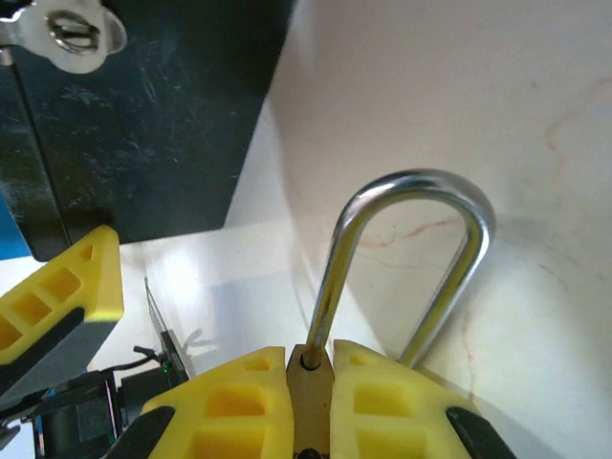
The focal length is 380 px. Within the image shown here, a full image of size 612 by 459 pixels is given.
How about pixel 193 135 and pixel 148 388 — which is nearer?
pixel 193 135

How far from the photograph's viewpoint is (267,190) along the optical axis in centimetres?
14.3

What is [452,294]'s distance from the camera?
0.068 m

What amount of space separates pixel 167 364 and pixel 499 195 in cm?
48.0

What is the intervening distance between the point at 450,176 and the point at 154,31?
0.083 meters

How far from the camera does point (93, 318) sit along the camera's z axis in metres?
0.135

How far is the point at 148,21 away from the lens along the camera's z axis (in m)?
0.092

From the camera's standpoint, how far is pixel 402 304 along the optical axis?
8.5 centimetres

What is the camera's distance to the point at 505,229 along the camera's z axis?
60 millimetres

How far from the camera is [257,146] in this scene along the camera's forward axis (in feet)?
0.473

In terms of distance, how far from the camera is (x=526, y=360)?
6.0cm

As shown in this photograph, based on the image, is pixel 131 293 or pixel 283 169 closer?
pixel 283 169

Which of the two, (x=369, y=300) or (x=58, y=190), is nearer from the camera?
(x=369, y=300)

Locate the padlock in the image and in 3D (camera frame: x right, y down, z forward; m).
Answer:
(421,186), at (0.017, -0.006, 0.056)

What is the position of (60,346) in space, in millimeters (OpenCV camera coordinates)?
(-83, 40, 127)

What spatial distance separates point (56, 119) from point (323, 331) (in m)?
0.096

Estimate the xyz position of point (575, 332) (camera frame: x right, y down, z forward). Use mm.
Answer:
(39, 15, 53)

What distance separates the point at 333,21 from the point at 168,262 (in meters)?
0.369
